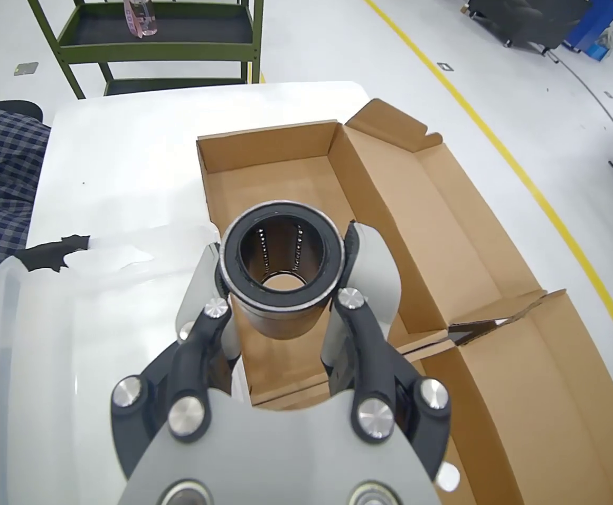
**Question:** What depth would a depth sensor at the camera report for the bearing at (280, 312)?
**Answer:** About 9.7 cm

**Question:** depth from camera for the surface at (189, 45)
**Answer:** About 72.5 cm

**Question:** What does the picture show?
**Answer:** A robot gripper holds a hollow metal cylinder, which looks like a linear bearing, above an open cardboard box on a white table.

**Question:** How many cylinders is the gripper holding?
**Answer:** The gripper is holding one cylinder.

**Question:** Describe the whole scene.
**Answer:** A two-fingered gripper holds a hollow cylindrical metal part over cardboard boxes on a white table, with a clear plastic container at the left. Behind the table is a green cart with dark shelves and a bottle on top. The pale floor has a yellow line running across it, and part of a person in checked clothing seems to be visible at the left edge.

